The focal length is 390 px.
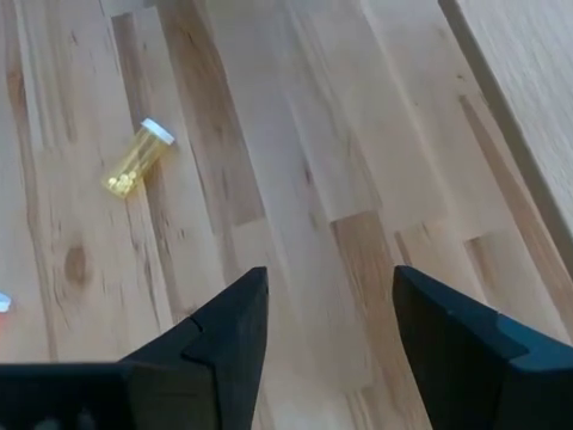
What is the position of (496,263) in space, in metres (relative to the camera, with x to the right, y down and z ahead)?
(0.154, 0.036, 0.278)

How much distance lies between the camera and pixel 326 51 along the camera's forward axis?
333mm

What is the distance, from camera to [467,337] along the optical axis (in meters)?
0.067

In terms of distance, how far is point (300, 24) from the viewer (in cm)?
34.2

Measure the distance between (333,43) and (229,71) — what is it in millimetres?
93

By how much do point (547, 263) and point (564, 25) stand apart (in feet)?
0.591

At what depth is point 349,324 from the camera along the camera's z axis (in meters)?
0.276

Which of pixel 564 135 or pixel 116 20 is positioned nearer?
pixel 564 135

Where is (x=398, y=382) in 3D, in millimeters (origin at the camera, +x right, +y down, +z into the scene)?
(77, 116, 264)

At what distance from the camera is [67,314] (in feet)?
0.964

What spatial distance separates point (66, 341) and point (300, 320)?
17.4 centimetres

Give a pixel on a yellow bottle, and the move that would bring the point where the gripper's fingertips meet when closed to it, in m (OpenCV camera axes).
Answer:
[139,155], offset (-0.134, -0.066, 0.209)

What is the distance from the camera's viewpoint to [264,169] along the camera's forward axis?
0.311 meters

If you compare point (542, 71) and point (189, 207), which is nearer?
point (542, 71)

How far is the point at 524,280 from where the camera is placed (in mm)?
274

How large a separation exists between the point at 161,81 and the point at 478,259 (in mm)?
297

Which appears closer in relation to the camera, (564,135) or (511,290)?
(564,135)

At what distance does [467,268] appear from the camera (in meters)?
0.279
